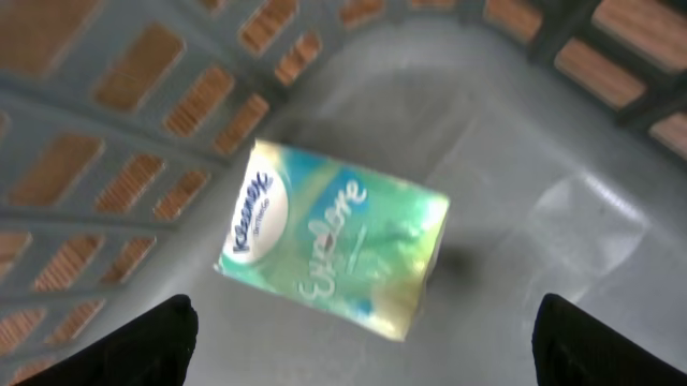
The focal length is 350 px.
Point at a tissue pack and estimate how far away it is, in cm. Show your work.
Position in the image: (333, 252)
Edges: (235, 209), (432, 270)
Size in the image = √((432 − 235)² + (270 − 209)²) = 206 px
True size ≈ 7.1 cm
Distance = focal length × true size / size in the image = 350 × 7.1 / 206 = 12.1 cm
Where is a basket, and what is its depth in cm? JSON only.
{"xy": [537, 139], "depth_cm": 13.0}
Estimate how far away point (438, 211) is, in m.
0.109
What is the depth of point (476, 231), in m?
0.134
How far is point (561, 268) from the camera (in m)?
0.127
